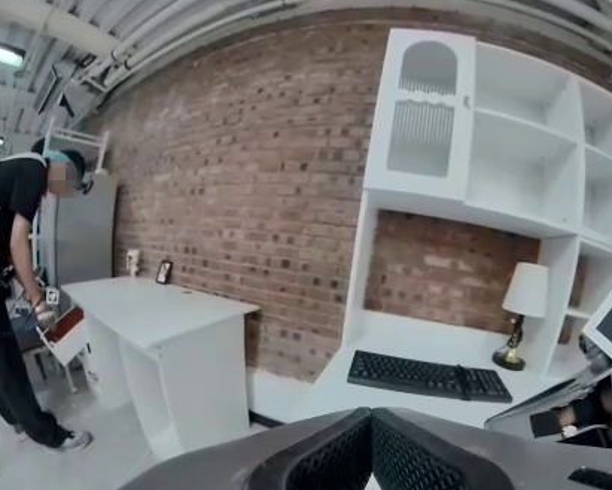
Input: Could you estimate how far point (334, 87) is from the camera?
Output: approximately 43.1 inches
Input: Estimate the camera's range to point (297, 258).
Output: approximately 43.7 inches
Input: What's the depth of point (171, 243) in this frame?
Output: approximately 59.2 inches
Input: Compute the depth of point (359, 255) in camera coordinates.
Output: approximately 27.4 inches
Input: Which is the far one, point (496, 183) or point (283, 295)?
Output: point (283, 295)
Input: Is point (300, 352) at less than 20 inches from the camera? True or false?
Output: false
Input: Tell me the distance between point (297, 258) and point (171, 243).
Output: approximately 37.1 inches
